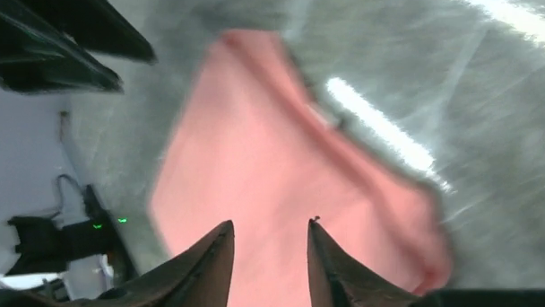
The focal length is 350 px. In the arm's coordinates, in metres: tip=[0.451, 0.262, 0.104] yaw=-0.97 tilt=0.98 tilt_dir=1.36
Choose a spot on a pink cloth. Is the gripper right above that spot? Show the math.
Pink cloth: pixel (254, 160)
Where the gripper would land: (369, 198)
Offset right in the image ≈ -0.091 m
Offset up in the image ≈ 0.013 m
Image right, in the arm's axes = (cos(yaw), sin(yaw)) = (cos(-0.97), sin(-0.97)) = (0.565, -0.825)
Image up, in the arm's axes = (-sin(yaw), cos(yaw)) = (0.825, 0.565)
Move = offset right * image right + offset up * image up = -0.091 * (0.565, -0.825) + 0.013 * (0.825, 0.565) = (-0.041, 0.082) m
New position = tip + move = (0.451, 0.262) + (-0.041, 0.082) = (0.410, 0.344) m
Length of the move = sqrt((-0.041)^2 + 0.082^2) = 0.092 m
Lined up (within 0.02 m)? 0.092 >= 0.02, so no
